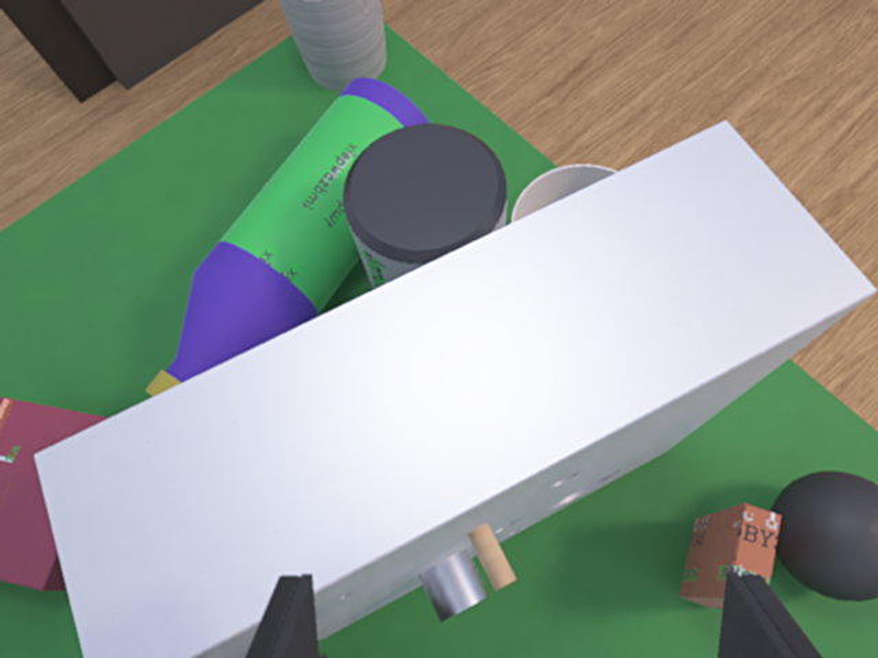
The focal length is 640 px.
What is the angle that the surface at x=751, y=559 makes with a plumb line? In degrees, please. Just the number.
90
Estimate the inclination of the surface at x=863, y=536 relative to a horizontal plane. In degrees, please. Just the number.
10
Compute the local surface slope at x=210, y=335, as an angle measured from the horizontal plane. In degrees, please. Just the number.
29
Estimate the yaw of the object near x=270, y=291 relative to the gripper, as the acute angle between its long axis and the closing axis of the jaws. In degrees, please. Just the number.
58
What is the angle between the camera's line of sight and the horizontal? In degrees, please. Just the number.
68
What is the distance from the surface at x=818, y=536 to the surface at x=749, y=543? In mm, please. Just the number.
40
